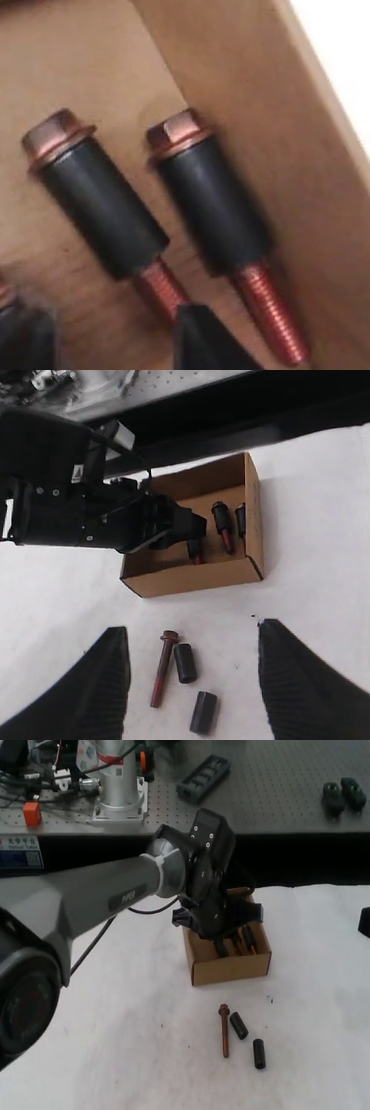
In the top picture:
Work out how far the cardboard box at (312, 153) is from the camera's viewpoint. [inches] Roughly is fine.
6 in

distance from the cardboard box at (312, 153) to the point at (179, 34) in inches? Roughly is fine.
2 in

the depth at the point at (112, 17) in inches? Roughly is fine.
7 in

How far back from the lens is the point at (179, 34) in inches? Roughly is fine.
7 in

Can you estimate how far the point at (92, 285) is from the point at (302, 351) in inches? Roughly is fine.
2 in

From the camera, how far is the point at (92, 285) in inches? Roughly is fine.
6 in

